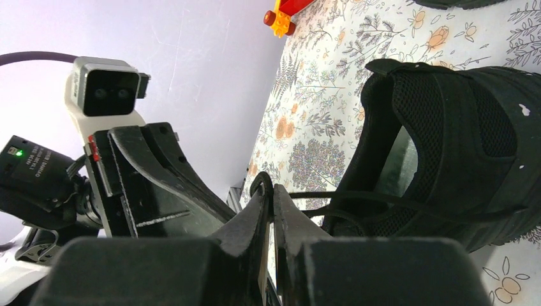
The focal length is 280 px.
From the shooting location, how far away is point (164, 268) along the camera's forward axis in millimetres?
32

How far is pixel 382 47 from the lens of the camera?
31.1 centimetres

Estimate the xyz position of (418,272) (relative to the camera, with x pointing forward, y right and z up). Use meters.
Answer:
(0.031, 0.017, -0.013)

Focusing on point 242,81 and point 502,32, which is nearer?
point 502,32

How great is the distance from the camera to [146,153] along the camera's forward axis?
0.696 ft

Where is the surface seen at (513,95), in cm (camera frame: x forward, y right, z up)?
(13.4, 11.8, 3.0)

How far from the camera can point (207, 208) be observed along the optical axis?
187mm

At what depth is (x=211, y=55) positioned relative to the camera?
0.65 meters

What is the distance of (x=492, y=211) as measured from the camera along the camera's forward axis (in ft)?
0.46

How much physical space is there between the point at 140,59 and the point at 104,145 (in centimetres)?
48.5

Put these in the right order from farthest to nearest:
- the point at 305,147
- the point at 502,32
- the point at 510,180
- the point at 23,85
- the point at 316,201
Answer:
the point at 23,85
the point at 305,147
the point at 316,201
the point at 502,32
the point at 510,180

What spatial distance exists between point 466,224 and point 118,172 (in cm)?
22.8

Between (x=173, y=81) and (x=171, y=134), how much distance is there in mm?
463

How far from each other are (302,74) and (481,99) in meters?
0.38

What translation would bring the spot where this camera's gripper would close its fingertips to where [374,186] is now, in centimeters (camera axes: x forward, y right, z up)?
(5.9, 7.8, -0.5)

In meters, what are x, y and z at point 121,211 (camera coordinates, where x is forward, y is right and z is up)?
(0.220, -0.122, -0.045)

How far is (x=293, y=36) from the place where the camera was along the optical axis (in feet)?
1.86

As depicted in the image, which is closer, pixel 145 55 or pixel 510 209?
pixel 510 209

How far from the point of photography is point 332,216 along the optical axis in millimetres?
175

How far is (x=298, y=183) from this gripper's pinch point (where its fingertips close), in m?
0.29

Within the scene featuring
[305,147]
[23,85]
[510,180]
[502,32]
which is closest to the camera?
[510,180]

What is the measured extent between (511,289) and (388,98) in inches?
5.49

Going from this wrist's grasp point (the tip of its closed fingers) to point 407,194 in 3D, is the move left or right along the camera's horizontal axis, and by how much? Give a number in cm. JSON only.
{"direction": "right", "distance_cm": 7.0}

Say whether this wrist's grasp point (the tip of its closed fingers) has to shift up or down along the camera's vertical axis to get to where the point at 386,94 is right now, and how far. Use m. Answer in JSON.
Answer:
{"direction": "up", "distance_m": 0.051}

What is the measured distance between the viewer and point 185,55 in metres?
0.64

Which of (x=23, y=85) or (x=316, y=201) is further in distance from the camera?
(x=23, y=85)

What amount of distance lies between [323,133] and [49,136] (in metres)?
0.61
